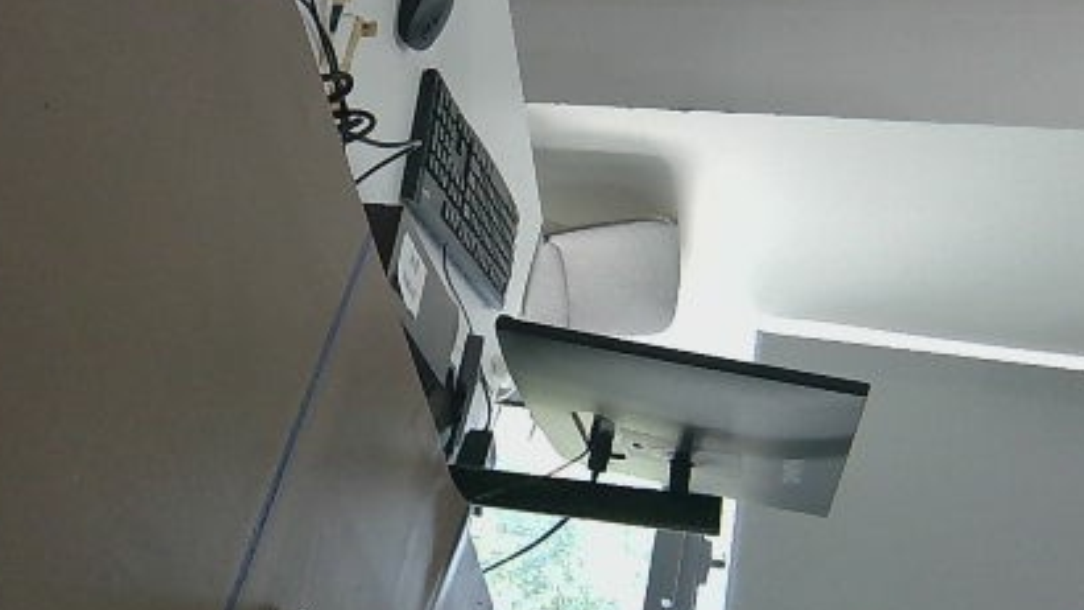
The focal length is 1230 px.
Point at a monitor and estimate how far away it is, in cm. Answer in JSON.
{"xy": [694, 423], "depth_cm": 116.2}
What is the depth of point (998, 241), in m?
2.427
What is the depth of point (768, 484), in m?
1.311
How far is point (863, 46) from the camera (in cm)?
233.3
